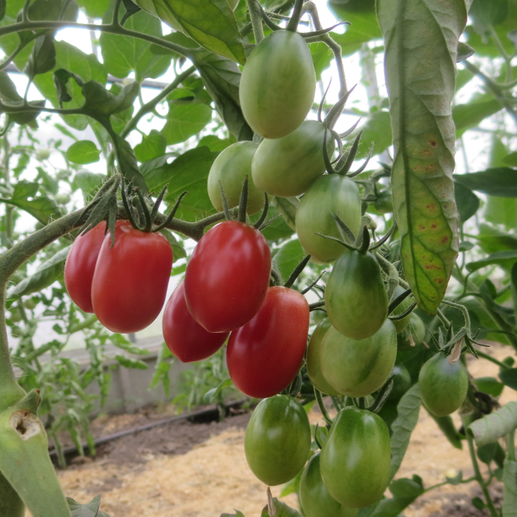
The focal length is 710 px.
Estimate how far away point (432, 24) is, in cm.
26.1
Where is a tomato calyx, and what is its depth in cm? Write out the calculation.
Pixel: (143, 210)
Edges: (122, 200), (172, 218)
Size in the image = sqrt((172 - 122)**2 + (218 - 200)**2) = 53 px
True size ~ 2.4 cm
Distance = focal length * true size / size in the image = 710 * 2.4 / 53 = 32.2 cm
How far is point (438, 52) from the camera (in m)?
0.262
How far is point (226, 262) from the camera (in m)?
0.311
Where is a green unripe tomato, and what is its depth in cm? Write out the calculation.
Pixel: (278, 84)
Edges: (267, 137), (288, 30)
Size in the image = sqrt((288 - 267)**2 + (137 - 30)**2) = 109 px
True size ~ 4.4 cm
Distance = focal length * true size / size in the image = 710 * 4.4 / 109 = 28.7 cm
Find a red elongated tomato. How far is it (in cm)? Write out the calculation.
Pixel: (270, 344)
Edges: (245, 393), (296, 291)
Size in the image = sqrt((296 - 245)**2 + (393 - 291)**2) = 114 px
True size ~ 5.3 cm
Distance = focal length * true size / size in the image = 710 * 5.3 / 114 = 33.0 cm
